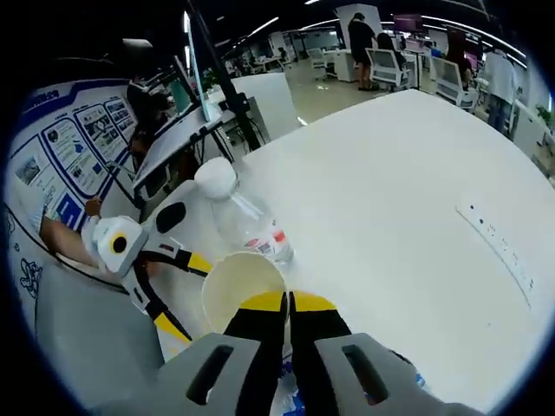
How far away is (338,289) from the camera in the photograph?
0.694 feet

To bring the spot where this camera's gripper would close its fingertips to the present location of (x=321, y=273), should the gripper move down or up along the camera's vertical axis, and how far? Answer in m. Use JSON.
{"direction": "down", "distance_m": 0.028}

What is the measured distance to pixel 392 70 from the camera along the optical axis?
60.74 inches

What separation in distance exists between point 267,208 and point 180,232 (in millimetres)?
214

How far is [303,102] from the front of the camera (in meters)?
2.641

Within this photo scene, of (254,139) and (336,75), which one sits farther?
(336,75)

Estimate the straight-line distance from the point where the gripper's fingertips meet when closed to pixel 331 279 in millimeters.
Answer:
111

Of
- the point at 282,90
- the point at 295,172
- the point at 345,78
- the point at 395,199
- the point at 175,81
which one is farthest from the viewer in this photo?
the point at 345,78

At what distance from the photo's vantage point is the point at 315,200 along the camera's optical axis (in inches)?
12.32

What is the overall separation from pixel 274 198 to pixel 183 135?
0.267m

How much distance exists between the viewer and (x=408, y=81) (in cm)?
168.3

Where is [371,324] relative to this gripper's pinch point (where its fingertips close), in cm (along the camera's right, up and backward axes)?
(9.0, -8.0, -4.2)

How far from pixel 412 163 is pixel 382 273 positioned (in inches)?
9.60

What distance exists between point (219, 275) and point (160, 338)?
10.52 inches

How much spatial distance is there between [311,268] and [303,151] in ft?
0.929

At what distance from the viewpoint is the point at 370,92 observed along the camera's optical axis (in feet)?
8.000

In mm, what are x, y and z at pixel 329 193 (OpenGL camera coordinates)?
(76, 30, -313)

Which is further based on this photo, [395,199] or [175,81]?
[175,81]

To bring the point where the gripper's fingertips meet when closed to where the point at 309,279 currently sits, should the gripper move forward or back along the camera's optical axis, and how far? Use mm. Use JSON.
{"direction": "forward", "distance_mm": 103}

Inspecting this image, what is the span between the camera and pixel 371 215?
0.262m

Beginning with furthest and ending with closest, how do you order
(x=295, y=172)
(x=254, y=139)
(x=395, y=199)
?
(x=254, y=139), (x=295, y=172), (x=395, y=199)

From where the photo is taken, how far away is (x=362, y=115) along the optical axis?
0.469 metres

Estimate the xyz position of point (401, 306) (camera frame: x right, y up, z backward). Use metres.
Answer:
(0.141, -0.118, -0.170)

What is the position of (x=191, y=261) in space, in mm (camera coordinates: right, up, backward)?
(-120, -64, -203)

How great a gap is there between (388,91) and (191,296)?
127.03 inches

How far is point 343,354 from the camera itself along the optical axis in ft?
0.157

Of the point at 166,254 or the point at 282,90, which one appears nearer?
the point at 166,254
